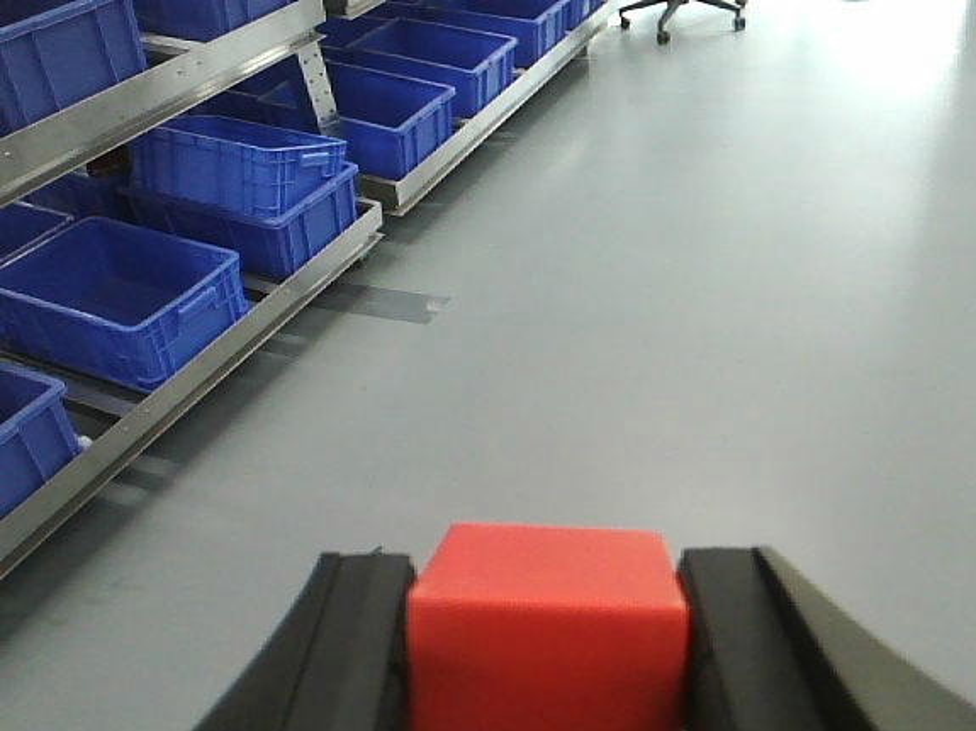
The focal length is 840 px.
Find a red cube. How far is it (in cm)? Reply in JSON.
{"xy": [549, 631], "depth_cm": 9.8}
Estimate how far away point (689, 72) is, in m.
3.313
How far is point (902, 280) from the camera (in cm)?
195.1
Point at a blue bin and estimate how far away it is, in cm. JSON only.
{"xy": [114, 301], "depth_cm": 188.6}
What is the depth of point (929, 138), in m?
2.518
